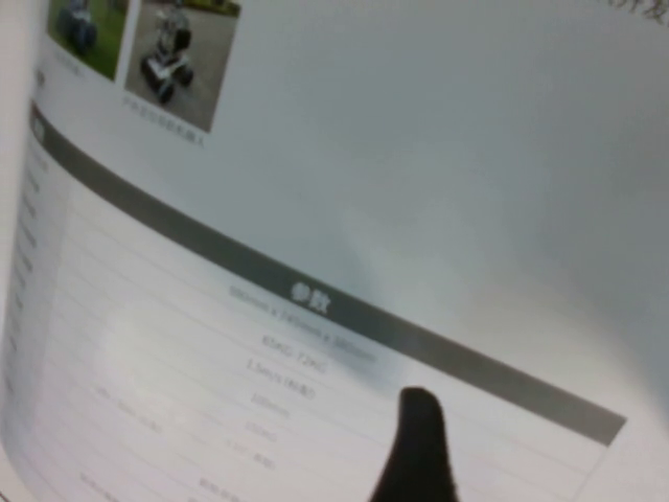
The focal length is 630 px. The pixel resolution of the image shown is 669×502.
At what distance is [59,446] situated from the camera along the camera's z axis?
0.186 meters

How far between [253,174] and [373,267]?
33 mm

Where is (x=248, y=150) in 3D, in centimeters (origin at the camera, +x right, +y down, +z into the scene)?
(-1.8, -2.5, 13.5)

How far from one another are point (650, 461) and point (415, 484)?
0.069 metres

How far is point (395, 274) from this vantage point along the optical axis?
132 millimetres

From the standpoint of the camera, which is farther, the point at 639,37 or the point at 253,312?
the point at 253,312

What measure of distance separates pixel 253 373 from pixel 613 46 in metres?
0.101

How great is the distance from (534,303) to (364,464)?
0.056 metres

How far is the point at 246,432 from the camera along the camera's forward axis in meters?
0.157

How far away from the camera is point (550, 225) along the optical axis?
0.390 feet

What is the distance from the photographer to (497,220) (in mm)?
122

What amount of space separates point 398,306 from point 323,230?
23 mm

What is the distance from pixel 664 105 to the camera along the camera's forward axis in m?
0.107

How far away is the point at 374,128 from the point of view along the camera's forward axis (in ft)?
0.408

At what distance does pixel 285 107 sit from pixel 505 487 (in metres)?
0.094

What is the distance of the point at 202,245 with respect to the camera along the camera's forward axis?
14.7 cm

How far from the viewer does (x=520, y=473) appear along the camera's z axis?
136 millimetres

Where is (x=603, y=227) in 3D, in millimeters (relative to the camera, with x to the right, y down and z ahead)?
(49, -7, 116)

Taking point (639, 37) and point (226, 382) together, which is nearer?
point (639, 37)

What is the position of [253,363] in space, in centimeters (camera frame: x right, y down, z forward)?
(-1.9, 2.3, 15.1)
